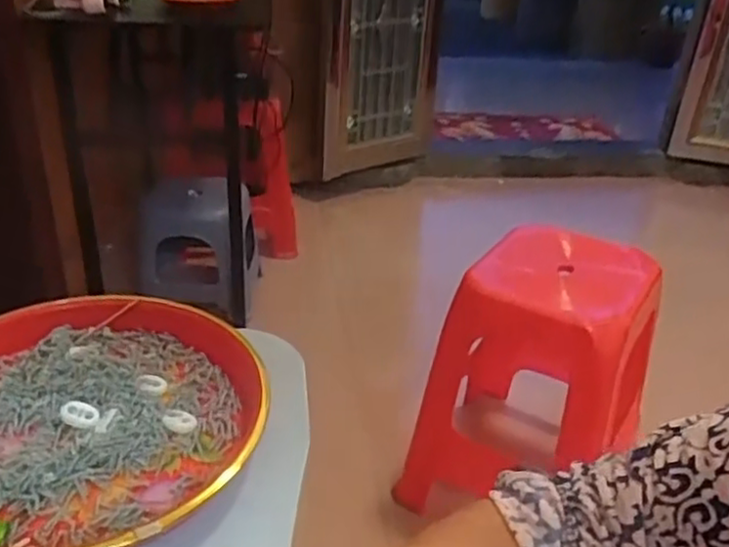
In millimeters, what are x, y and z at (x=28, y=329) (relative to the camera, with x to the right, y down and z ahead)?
(-234, 39, 479)

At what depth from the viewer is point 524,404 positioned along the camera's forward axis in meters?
1.633

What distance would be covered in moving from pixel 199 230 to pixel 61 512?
61.55 inches

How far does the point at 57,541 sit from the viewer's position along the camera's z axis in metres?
0.347

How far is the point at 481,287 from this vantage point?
1237 millimetres

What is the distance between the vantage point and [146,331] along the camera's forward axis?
498 mm

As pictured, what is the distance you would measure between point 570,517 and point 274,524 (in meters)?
0.153

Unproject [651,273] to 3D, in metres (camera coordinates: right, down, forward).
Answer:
(0.478, 0.000, 1.201)

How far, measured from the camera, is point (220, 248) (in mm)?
1964

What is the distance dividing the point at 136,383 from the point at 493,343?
1.076 meters

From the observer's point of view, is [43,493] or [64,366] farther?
[64,366]

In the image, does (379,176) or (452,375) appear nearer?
(452,375)

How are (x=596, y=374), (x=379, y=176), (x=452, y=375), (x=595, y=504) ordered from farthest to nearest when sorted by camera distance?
(x=379, y=176) > (x=452, y=375) > (x=596, y=374) > (x=595, y=504)

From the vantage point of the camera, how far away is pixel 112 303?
50.1 cm

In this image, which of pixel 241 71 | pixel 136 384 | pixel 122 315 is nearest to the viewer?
pixel 136 384

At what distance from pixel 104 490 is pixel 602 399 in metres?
1.110

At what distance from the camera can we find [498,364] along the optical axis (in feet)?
5.017

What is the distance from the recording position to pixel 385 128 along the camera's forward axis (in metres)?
2.839

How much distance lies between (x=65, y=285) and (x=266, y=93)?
88.0 cm

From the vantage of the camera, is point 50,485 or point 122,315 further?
point 122,315

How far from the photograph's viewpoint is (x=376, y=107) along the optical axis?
2768 millimetres

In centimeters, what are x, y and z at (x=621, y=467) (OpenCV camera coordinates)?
(12.4, 9.4, 34.5)

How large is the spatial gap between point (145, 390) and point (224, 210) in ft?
4.746
